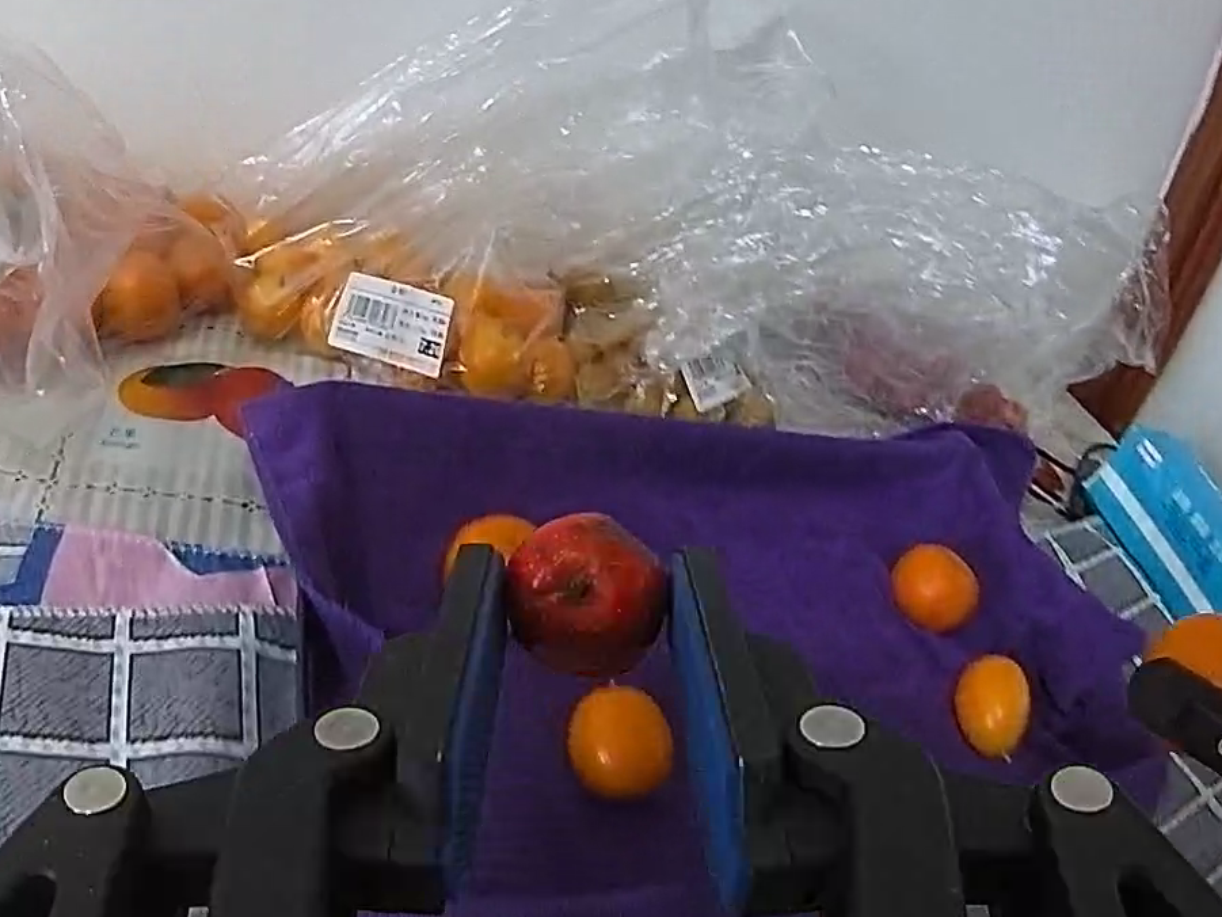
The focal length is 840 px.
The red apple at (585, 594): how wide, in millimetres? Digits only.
23
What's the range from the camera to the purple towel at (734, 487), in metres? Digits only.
0.37
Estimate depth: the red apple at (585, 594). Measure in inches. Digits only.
4
